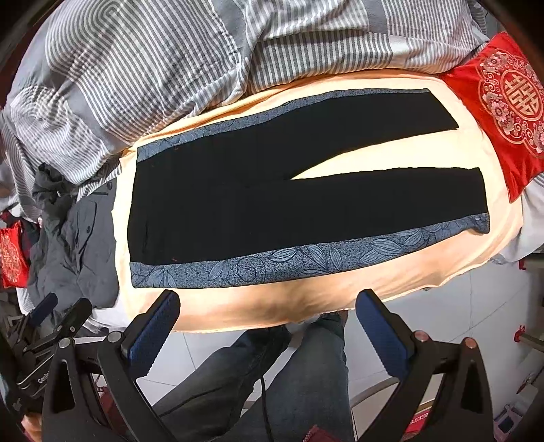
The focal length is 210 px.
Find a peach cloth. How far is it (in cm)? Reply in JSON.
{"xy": [276, 303], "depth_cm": 38.7}
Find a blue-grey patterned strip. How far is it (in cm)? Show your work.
Pixel: (325, 258)
Opposite edges: (309, 244), (314, 276)
Apparent size = √((314 - 309)² + (276 - 244)²) = 32 px
Real size ≈ 5.5 cm
Distance = focal length × real size / apparent size = 210 × 5.5 / 32 = 36.1 cm
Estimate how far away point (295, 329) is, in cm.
80.6
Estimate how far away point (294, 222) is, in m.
0.365
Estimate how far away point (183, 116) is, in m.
0.446
